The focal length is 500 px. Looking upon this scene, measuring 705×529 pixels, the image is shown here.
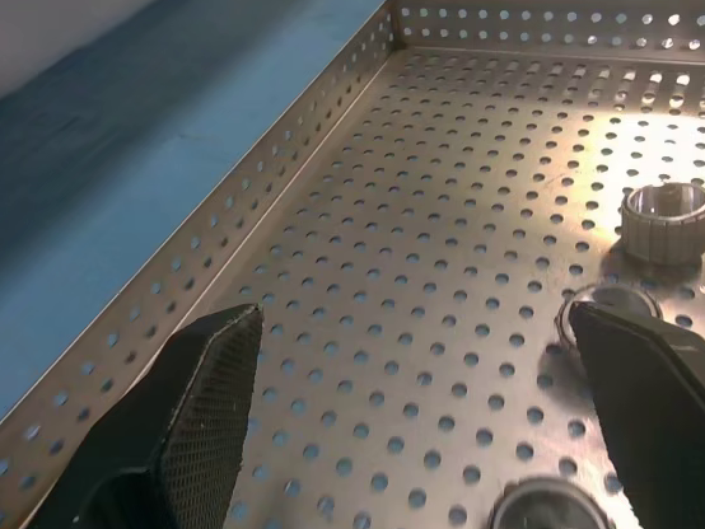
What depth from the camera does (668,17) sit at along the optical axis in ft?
0.973

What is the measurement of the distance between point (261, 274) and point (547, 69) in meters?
0.227

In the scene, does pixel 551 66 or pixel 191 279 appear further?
pixel 551 66

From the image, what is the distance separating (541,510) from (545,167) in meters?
0.181

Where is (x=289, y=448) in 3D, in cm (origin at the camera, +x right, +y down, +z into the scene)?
(-2.5, 7.2, 19.2)

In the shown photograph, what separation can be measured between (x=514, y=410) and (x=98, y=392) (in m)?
0.175

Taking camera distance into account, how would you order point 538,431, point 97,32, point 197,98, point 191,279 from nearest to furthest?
point 538,431 → point 191,279 → point 197,98 → point 97,32

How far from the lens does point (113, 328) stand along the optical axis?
0.220 meters

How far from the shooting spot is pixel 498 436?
17.8 centimetres

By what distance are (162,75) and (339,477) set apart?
38.6 cm

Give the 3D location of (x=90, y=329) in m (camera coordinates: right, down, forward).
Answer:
(-0.111, 0.028, 0.212)

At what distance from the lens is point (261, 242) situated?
0.895ft

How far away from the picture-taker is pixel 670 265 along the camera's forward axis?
210 mm

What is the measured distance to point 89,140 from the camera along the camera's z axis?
385 millimetres

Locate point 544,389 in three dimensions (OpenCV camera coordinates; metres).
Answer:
(0.073, 0.048, 0.186)

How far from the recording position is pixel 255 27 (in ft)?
1.513

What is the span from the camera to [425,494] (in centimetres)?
17.1

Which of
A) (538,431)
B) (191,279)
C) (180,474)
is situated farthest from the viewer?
(191,279)

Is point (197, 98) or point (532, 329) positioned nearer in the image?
point (532, 329)

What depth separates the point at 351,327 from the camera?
0.735ft

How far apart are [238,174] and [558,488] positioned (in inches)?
8.27

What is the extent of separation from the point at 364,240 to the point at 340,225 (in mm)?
19

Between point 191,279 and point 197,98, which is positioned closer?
point 191,279
